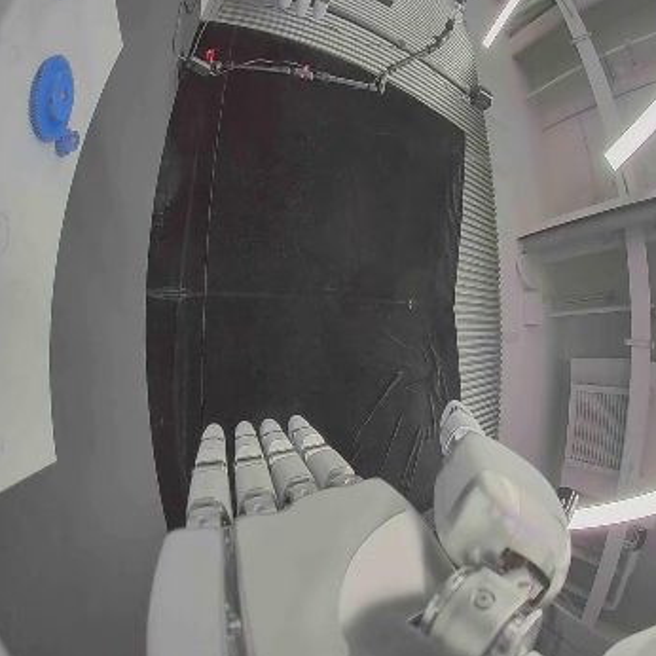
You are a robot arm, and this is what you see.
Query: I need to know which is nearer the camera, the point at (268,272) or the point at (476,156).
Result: point at (268,272)
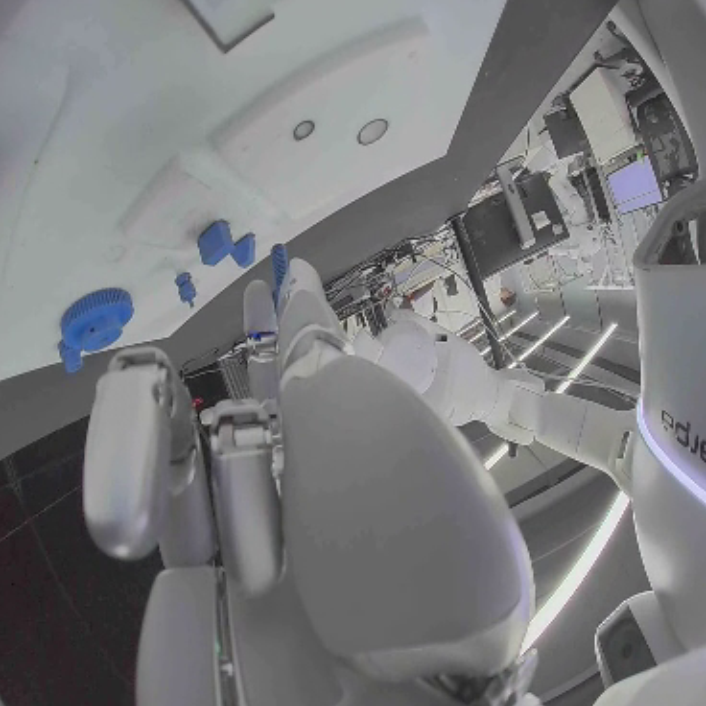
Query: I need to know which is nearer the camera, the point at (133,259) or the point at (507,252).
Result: point at (133,259)
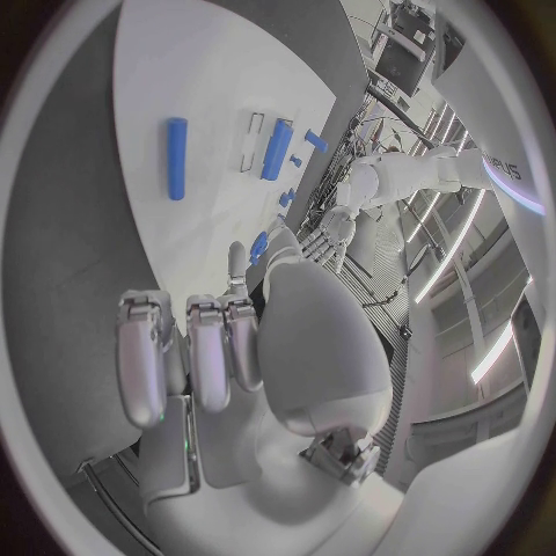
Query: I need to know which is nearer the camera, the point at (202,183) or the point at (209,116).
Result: point at (209,116)
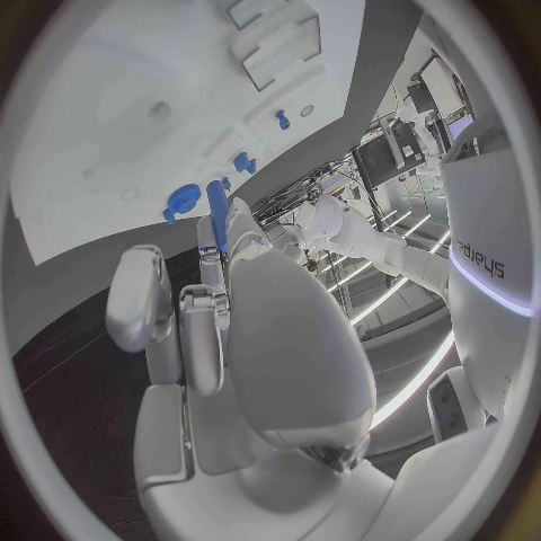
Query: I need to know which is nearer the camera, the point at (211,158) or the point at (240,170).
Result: point at (211,158)
